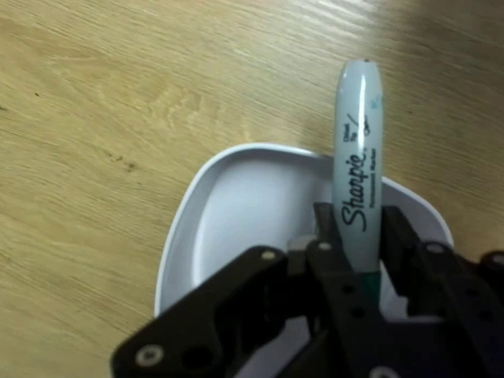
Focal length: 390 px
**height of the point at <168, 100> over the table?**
It's 0.000 meters up.

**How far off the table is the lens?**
It's 0.292 meters up.

